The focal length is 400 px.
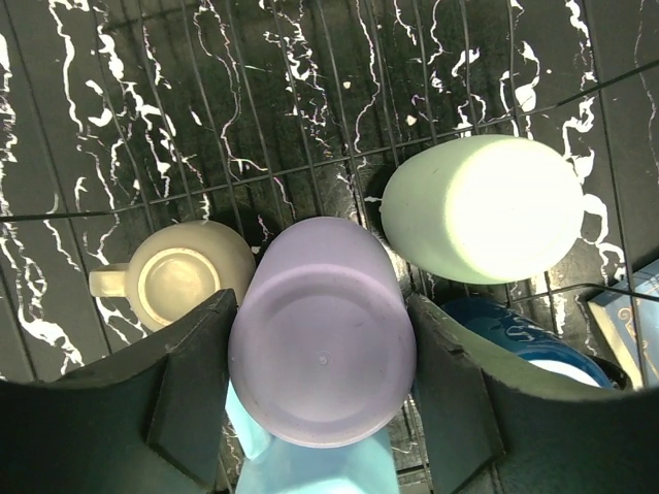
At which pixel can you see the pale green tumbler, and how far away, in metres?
[480,206], 0.146 metres

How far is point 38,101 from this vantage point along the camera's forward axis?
26.4cm

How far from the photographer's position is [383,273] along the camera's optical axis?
0.134 metres

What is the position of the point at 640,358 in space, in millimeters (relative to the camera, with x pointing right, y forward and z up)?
(212, 269, -76)

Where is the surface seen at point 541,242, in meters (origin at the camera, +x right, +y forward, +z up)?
(0.078, 0.146, 0.002)

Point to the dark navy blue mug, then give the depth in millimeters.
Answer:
(526,346), 181 millimeters

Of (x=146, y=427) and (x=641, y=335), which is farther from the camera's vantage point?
(x=641, y=335)

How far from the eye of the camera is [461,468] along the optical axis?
0.091 metres

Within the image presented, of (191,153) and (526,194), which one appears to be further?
(191,153)

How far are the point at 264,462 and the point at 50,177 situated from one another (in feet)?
0.766

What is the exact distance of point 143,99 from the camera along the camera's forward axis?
0.870ft

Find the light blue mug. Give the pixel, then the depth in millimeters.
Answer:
(309, 469), 157 millimeters

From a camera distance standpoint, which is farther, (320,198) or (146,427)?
(320,198)

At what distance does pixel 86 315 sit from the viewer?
0.276m

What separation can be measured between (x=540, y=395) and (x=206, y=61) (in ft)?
0.899

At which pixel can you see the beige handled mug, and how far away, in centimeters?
(180, 278), 19.6 centimeters

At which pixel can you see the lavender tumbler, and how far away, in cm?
(322,361), 12.3 cm

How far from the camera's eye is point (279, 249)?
0.495ft

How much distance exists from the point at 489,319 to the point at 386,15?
0.667 ft

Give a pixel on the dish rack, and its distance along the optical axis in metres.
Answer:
(309, 103), 0.268 metres

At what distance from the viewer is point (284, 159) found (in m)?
0.270

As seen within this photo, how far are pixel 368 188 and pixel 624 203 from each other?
7.10 inches

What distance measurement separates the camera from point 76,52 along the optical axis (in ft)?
0.859
